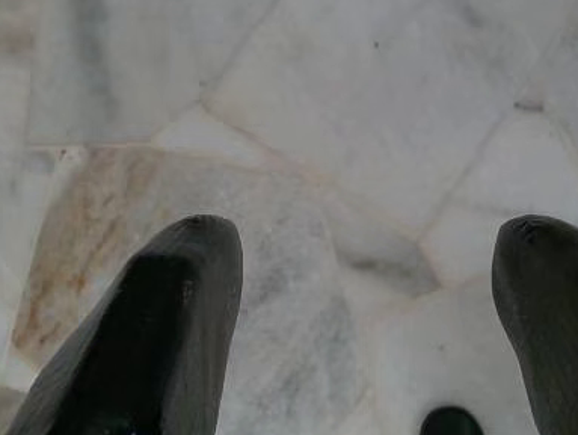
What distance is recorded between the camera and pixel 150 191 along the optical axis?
2.561 feet

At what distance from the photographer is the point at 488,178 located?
690 millimetres

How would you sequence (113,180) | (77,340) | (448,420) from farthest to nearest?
1. (113,180)
2. (448,420)
3. (77,340)

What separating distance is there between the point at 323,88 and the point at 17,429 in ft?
2.352

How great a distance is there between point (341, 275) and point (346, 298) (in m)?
0.026

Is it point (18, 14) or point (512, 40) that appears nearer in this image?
point (512, 40)

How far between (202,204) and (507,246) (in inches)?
26.68

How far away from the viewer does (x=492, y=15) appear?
0.720 m

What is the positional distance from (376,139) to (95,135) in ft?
1.209

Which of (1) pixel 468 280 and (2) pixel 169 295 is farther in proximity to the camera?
(1) pixel 468 280

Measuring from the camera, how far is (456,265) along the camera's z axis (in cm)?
68.2

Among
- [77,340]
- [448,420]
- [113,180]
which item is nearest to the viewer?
[77,340]

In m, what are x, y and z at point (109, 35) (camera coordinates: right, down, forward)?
(-0.243, -0.248, 0.836)

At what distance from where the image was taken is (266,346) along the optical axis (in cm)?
71.1

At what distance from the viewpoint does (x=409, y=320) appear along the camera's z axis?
0.682m

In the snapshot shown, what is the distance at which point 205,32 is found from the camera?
804mm

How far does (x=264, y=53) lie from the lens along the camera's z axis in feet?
2.556

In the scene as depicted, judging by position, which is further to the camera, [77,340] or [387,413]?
[387,413]

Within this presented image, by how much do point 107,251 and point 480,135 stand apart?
1.566 ft

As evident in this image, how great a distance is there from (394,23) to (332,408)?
0.465m

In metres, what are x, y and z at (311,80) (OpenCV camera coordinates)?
(0.029, -0.171, 0.758)

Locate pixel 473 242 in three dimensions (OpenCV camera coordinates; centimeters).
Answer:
(20.9, 2.8, 68.3)

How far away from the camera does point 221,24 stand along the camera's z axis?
31.54 inches
